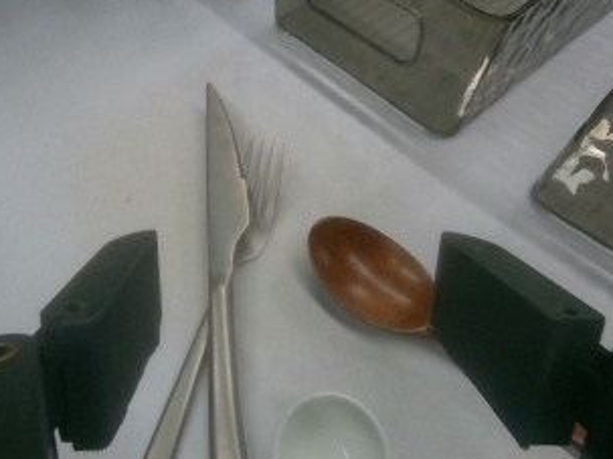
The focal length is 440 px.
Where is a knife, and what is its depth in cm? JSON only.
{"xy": [225, 182], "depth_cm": 22.1}
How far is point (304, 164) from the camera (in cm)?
24.6
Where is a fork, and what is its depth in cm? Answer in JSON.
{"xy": [261, 168], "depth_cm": 24.6}
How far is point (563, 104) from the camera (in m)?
0.262
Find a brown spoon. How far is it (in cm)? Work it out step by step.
Pixel: (375, 278)
Endpoints: (347, 310), (395, 245)
Size in the image = √((395 - 347)² + (310 - 245)²) = 81 px
Real size ≈ 3.7 cm
Distance from the camera = focal length × real size / size in the image = 440 × 3.7 / 81 = 20.1 cm
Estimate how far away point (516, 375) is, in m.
0.074
